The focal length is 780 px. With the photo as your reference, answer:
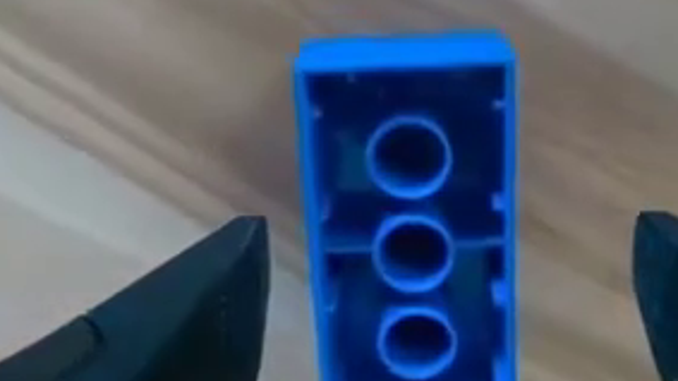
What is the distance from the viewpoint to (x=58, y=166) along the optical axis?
0.484ft

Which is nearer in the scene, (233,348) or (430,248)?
(233,348)

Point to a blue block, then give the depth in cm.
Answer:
(408,236), 12.7 cm

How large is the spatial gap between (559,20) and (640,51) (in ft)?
0.051

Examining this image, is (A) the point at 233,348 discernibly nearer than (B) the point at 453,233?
Yes

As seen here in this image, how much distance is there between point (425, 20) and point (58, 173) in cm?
7.3

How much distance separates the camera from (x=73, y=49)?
139 mm

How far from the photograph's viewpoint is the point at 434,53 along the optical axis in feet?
0.375

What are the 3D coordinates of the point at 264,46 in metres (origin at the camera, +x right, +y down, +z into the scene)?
(-0.013, -0.025, 0.136)

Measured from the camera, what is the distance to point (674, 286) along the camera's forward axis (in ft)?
0.301

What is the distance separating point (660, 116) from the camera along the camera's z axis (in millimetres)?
136

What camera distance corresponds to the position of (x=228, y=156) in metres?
0.144

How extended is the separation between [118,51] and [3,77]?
22 millimetres

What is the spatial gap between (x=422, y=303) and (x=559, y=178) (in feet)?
0.118

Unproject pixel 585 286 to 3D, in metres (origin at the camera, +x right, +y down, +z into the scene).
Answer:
(0.047, 0.018, 0.149)

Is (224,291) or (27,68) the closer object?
(224,291)

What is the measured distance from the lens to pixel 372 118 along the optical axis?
0.119 meters

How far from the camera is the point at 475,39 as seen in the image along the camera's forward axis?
0.123 metres
